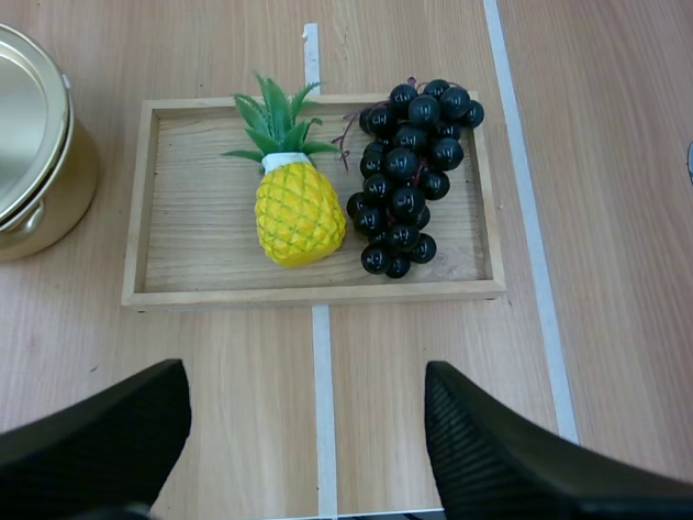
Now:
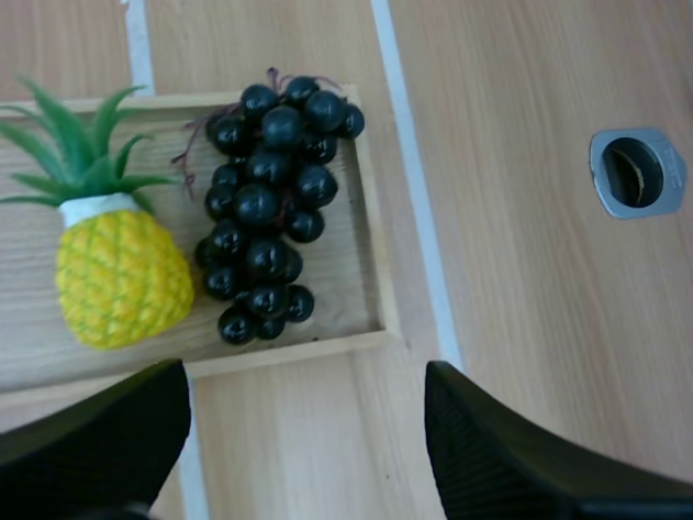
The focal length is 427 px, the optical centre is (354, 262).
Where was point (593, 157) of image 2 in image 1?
[691, 160]
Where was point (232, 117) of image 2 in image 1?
[383, 107]
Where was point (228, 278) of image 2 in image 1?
[375, 218]
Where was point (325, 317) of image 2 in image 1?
[442, 268]
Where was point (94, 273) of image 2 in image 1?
[288, 198]
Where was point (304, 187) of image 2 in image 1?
[438, 154]
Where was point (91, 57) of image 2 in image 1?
[279, 72]
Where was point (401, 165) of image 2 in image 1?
[509, 157]
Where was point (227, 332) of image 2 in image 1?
[369, 261]
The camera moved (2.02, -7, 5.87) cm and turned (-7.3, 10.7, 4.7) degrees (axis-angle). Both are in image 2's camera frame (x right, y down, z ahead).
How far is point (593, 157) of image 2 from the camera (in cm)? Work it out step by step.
Match in image 1: (691, 160)
Lens distortion: small
Corrected for the turn = (691, 160) rotated by (7.3, -10.7, -4.7) degrees = (577, 93)
Shift in y = 93 - 157 = -64 px
Pixels from centre = 93 - 262 = -169 px
Depth = (focal length * move down - pixels from centre * move ahead) / shift = (427 * (-7) - (-169) * 5.87) / (-64) = (-2989 - (-992.03)) / (-64) = -1996.97 / (-64) = 31.2 cm
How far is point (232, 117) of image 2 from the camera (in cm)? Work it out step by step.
Match in image 1: (383, 107)
Lens distortion: small
Corrected for the turn = (383, 107) rotated by (7.3, -10.7, -4.7) degrees = (286, 42)
Shift in y = 42 - 117 = -75 px
Pixels from centre = 42 - 262 = -220 px
Depth = (focal length * move down - pixels from centre * move ahead) / shift = (427 * (-7) - (-220) * 5.87) / (-75) = (-2989 - (-1291.4)) / (-75) = -1697.6 / (-75) = 22.6 cm
